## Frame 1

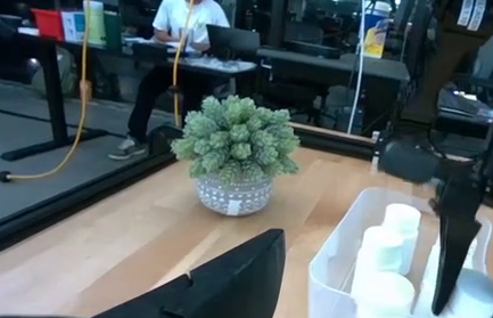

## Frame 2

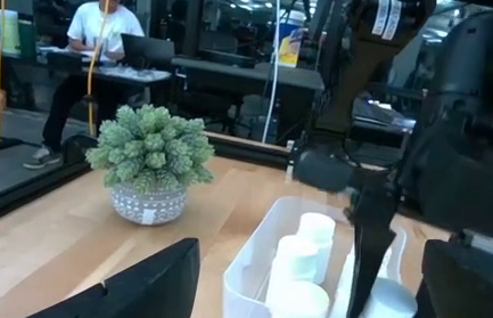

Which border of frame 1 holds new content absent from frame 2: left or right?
left
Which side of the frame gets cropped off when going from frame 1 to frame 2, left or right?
left
